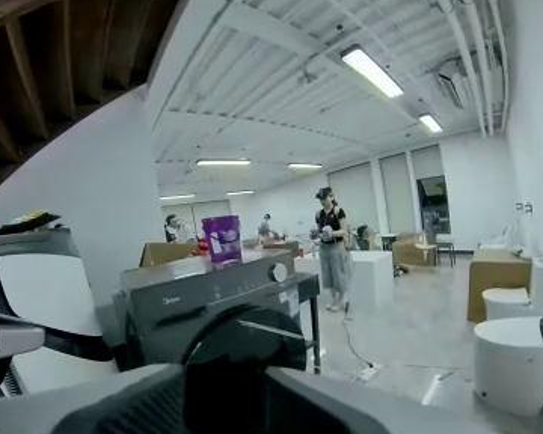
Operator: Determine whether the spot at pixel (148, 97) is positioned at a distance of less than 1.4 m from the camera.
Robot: No
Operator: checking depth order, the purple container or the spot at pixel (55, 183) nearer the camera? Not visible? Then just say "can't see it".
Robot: The purple container is closer to the camera.
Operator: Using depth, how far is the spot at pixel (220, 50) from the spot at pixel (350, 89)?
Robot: roughly 1.85 m
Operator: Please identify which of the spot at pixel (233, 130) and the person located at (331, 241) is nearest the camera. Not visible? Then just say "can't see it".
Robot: The person located at (331, 241) is the nearer one.
